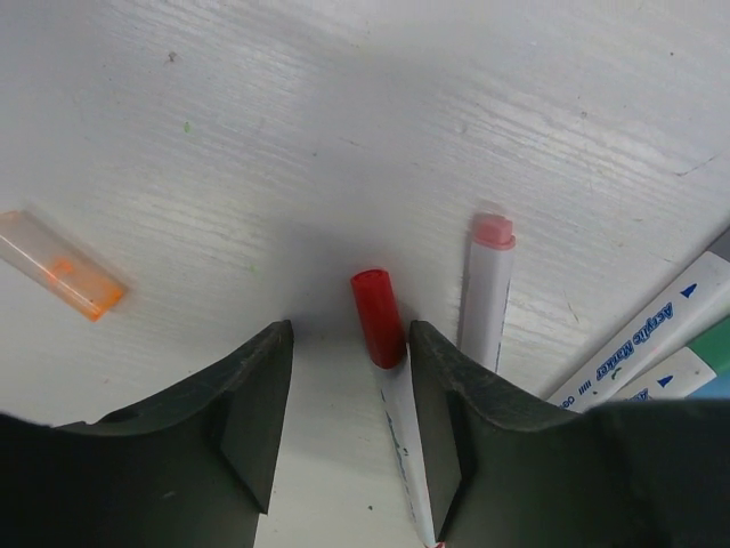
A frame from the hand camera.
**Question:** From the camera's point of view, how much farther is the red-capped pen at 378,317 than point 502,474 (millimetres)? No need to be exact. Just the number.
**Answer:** 91

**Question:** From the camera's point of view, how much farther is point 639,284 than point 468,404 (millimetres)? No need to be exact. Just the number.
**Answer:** 68

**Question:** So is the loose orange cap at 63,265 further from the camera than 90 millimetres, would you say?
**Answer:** Yes.

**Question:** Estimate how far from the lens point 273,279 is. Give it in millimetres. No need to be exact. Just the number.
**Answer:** 144

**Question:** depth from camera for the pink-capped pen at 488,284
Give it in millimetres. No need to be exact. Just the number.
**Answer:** 144

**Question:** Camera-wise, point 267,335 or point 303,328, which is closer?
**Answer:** point 267,335

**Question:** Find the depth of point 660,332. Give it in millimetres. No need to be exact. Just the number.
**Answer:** 142

